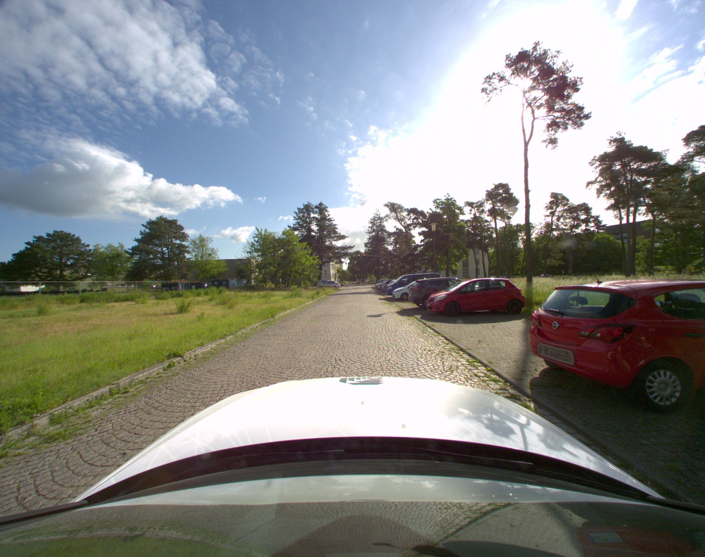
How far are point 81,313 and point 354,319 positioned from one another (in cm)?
1597

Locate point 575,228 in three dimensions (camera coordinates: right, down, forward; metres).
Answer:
(48.57, -10.73, 58.86)

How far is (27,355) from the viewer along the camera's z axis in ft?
19.5

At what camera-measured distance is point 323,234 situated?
64.0 m

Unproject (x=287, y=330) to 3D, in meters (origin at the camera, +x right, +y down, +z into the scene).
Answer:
(-2.28, 1.71, 8.57)

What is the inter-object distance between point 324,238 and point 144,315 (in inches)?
1922

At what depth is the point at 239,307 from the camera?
1613cm

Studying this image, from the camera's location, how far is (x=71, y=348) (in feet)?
20.1

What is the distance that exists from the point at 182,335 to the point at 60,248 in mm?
94699

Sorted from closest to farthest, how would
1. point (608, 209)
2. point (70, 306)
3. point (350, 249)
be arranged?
point (70, 306) < point (608, 209) < point (350, 249)

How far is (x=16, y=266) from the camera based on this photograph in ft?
203

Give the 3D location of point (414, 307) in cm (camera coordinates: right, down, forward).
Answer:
(315, 167, 1462)

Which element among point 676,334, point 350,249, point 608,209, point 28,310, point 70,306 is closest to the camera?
point 676,334

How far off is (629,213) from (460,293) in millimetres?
42658

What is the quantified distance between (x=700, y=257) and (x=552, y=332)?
372ft

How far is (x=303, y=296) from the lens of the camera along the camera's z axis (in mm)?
22180

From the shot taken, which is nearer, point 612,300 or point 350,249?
point 612,300

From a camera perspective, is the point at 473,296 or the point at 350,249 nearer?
the point at 473,296

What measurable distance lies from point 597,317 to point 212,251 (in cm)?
7833

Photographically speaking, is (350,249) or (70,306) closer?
(70,306)

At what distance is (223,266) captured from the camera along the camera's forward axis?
74.3 m

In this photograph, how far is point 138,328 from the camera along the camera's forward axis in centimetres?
875

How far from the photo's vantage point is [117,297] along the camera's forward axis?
2132cm
